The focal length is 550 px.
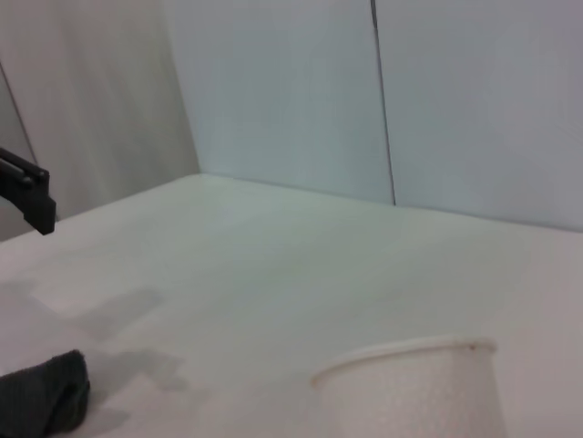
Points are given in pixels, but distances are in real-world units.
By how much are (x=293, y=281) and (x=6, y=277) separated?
0.318 m

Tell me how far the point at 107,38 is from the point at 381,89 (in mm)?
889

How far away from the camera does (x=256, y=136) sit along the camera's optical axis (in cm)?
72.2

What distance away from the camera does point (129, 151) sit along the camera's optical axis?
1332 millimetres

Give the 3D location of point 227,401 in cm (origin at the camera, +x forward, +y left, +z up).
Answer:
(33.0, 4.2, -10.7)

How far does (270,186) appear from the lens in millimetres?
733

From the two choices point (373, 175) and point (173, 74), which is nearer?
point (373, 175)

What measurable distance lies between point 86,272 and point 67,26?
0.985m

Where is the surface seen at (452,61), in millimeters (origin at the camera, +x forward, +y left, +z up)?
(477, -133, 137)

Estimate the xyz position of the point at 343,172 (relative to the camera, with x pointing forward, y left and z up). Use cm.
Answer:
(62.7, -5.3, 5.5)

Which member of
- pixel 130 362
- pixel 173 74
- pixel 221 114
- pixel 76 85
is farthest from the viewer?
pixel 76 85

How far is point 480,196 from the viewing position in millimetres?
506

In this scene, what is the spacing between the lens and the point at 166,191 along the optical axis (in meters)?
0.800

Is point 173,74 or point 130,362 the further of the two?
point 173,74

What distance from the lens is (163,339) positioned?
0.410m

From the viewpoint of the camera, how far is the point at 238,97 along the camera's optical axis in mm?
722

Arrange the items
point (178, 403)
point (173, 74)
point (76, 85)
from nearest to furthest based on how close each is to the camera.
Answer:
1. point (178, 403)
2. point (173, 74)
3. point (76, 85)

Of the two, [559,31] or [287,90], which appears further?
[287,90]

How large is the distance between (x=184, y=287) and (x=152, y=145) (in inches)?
32.55

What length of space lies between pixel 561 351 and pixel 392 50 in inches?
12.30

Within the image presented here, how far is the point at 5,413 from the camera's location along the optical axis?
30.5cm

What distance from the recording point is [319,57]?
23.26 inches

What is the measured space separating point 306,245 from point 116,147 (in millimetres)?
983
